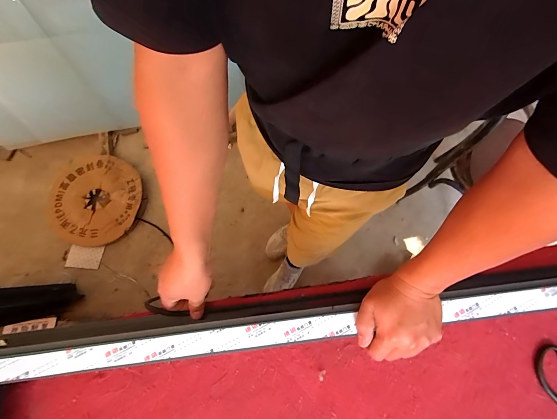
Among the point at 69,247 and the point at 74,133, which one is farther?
the point at 74,133

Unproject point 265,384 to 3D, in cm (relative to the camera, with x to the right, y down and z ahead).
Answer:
(-2.1, 28.9, 48.0)

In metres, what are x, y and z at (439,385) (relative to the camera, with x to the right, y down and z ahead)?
(0.270, 0.294, 0.488)

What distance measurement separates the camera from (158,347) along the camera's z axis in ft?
1.45

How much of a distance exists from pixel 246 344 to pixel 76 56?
160.2 cm

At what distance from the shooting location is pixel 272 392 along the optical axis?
1.568 ft

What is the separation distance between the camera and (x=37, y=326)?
1.33 metres

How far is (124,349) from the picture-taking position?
44.1 cm

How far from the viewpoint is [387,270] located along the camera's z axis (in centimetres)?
138.2

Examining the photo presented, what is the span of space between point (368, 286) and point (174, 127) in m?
0.40

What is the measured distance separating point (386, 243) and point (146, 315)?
3.927ft

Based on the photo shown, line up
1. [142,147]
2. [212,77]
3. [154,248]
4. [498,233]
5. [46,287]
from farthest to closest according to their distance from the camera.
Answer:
[142,147] → [154,248] → [46,287] → [212,77] → [498,233]

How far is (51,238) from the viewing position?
4.996ft

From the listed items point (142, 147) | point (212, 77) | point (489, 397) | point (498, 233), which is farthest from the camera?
point (142, 147)

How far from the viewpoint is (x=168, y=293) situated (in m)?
0.47

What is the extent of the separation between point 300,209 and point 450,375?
0.45 meters

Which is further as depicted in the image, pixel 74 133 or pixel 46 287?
pixel 74 133

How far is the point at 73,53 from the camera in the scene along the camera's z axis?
1.35 metres

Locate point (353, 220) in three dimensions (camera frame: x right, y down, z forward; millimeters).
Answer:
(164, 25, 642)

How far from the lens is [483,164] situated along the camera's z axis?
955 millimetres

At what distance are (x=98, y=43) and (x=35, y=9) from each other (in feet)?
1.24

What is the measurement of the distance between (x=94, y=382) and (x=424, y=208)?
4.716ft

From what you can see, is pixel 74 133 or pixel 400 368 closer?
pixel 400 368
